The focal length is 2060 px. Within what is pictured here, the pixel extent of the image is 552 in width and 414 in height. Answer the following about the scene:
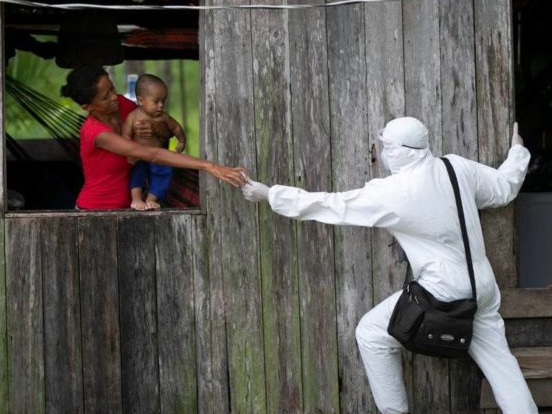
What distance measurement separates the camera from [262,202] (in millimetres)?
10133

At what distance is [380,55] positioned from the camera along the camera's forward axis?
32.9 feet

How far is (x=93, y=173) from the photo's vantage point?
10.6 metres

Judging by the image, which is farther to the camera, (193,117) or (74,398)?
(193,117)

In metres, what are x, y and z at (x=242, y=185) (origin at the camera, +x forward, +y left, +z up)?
(9.70, 0.16, 0.10)

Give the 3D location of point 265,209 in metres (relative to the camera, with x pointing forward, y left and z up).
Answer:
(10.14, 0.05, -0.01)

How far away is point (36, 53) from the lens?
13443 mm

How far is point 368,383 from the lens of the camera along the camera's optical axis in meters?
10.3

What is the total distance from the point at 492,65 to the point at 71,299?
2355 millimetres

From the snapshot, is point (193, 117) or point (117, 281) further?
point (193, 117)

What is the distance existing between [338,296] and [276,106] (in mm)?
990

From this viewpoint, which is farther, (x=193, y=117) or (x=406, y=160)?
(x=193, y=117)

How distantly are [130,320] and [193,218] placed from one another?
59 centimetres

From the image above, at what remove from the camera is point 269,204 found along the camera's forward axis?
999 cm

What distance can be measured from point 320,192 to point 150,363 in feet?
4.21

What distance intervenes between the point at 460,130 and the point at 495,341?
121cm

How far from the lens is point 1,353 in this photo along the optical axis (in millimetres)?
10050

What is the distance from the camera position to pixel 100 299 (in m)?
10.1

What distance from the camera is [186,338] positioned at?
1016 centimetres

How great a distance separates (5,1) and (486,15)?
7.68 feet

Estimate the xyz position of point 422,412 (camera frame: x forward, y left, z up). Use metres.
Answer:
(10.32, -0.73, -1.03)
